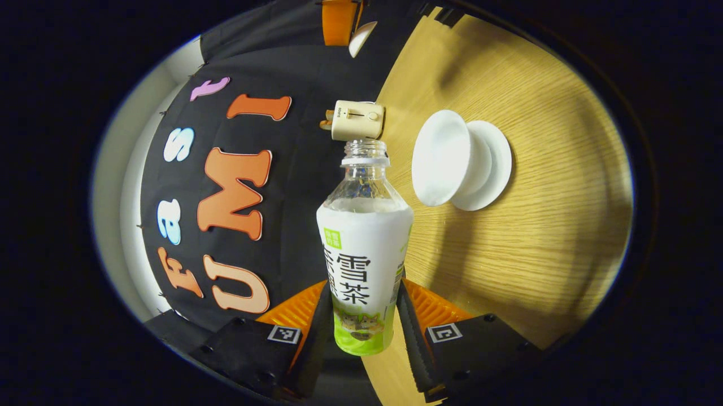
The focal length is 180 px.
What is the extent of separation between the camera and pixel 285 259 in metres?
0.541

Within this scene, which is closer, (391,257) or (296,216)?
(391,257)

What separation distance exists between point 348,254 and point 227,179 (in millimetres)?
630

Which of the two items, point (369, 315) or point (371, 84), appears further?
point (371, 84)

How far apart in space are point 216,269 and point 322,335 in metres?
0.659

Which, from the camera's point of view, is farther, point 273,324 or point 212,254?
point 212,254

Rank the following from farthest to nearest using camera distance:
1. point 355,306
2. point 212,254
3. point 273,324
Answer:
point 212,254 > point 355,306 > point 273,324

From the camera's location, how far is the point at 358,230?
8.5cm

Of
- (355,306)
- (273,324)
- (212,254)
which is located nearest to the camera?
(273,324)

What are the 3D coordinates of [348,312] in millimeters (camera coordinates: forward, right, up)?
(104, -8, -83)

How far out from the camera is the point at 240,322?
0.060 meters

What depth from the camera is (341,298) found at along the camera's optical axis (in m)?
0.104

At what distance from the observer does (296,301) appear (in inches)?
3.92

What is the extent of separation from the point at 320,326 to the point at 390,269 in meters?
0.057

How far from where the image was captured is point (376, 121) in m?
0.490

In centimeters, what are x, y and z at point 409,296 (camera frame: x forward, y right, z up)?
(10.5, 3.3, -6.9)

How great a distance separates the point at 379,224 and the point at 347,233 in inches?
0.65

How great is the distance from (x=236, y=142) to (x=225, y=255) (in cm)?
46.8

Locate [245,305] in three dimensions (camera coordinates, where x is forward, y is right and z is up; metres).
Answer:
(0.481, -0.437, -0.427)

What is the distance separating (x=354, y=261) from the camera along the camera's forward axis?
91mm

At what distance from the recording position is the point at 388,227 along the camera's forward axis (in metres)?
0.086

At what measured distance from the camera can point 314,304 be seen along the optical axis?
3.91 inches

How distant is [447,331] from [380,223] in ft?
0.240
